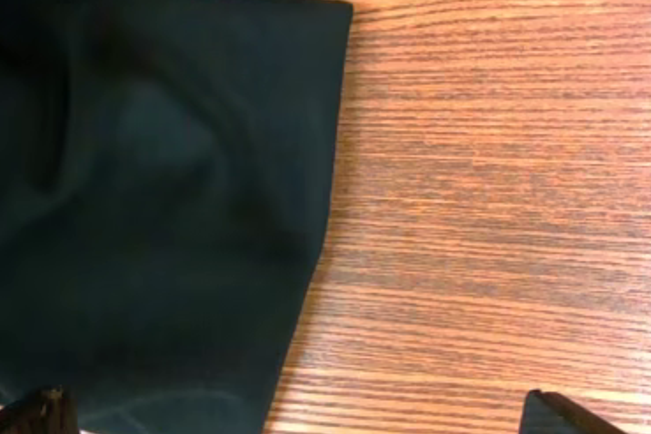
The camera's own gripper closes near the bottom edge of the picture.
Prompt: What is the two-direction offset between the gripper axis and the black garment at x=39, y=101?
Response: left 9.1 cm / up 2.2 cm

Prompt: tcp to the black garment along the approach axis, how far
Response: about 12.5 cm

